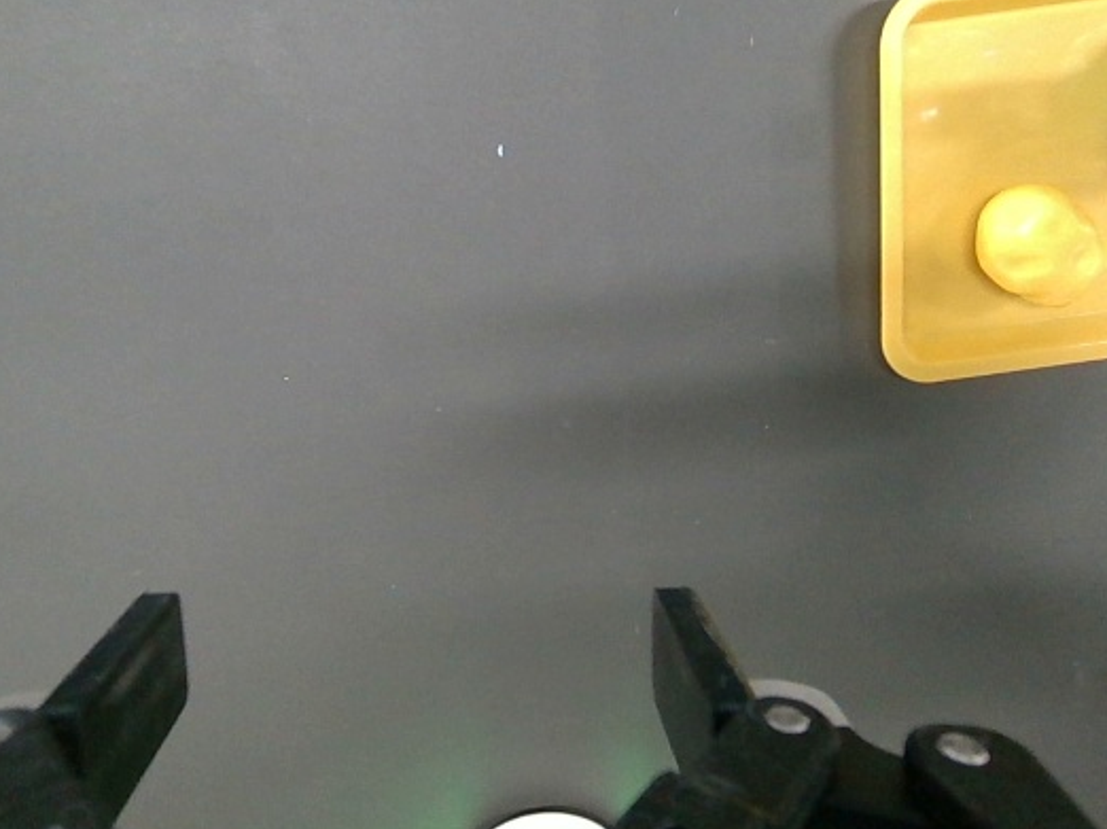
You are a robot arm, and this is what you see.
<question>Give me the width of the potato at column 1040, row 244, please. Use centimeters. No need to be exact.</question>
<answer>8 centimeters</answer>
<question>Estimate the camera's range to the potato at column 1040, row 244. Use centimeters. No need to be exact.</question>
<answer>52 centimeters</answer>
<question>Depth to the tray at column 912, row 242, please. Use centimeters. No need to be exact.</question>
<answer>57 centimeters</answer>
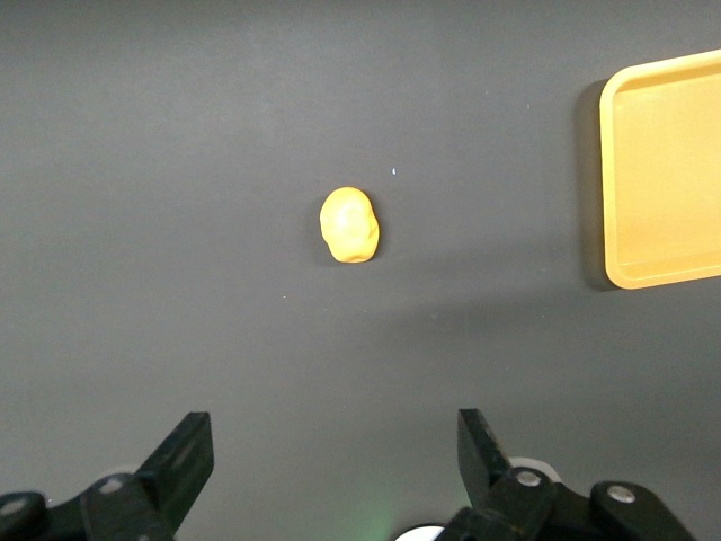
<question>Estimate the camera's range to the tray at column 664, row 169. Use centimeters. No need to be exact.</question>
<answer>53 centimeters</answer>
<question>Depth to the potato at column 350, row 225, please. Use centimeters. No need to be exact.</question>
<answer>51 centimeters</answer>
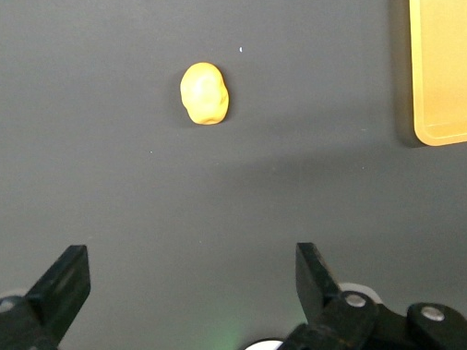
<question>Estimate the camera's range to the potato at column 205, row 93. Use centimeters. No need to be exact.</question>
<answer>51 centimeters</answer>
